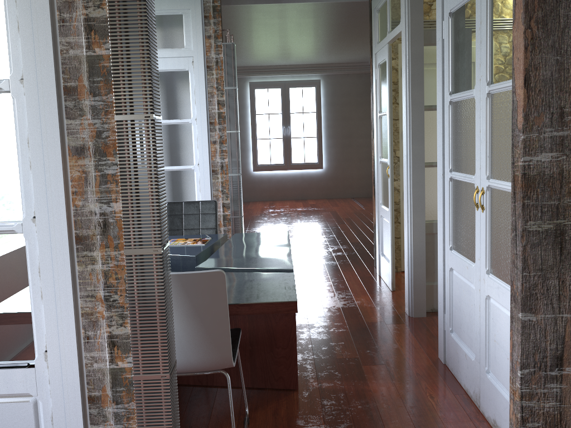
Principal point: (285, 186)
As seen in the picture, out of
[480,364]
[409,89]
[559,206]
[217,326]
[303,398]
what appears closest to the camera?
[559,206]

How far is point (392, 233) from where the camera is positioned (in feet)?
14.4

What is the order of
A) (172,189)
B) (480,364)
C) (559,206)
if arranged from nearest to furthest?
(559,206) → (480,364) → (172,189)

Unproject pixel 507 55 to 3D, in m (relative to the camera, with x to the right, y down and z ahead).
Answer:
(0.94, -0.55, 2.08)

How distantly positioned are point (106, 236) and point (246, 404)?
1.45 meters

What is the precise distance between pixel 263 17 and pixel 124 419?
5773 mm

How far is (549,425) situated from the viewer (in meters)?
1.48

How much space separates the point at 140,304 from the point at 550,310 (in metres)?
1.22

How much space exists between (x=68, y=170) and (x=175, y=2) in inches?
133

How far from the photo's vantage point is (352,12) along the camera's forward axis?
21.0 feet

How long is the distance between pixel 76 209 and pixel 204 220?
2.58 metres

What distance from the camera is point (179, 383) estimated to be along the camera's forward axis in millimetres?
2872

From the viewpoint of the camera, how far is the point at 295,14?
6422mm

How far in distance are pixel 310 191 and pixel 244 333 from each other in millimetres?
8543

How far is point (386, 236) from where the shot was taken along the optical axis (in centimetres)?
464

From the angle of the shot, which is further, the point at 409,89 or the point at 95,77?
the point at 409,89

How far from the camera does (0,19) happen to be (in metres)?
1.47

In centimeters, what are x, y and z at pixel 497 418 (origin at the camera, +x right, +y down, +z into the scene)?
(98, 108, 229)

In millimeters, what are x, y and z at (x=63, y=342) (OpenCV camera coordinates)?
(-693, 487, 1540)

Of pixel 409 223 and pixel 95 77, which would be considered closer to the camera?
pixel 95 77

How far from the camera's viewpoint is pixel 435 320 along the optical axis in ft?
12.2

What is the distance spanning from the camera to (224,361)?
6.61 feet

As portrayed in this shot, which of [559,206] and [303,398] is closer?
[559,206]
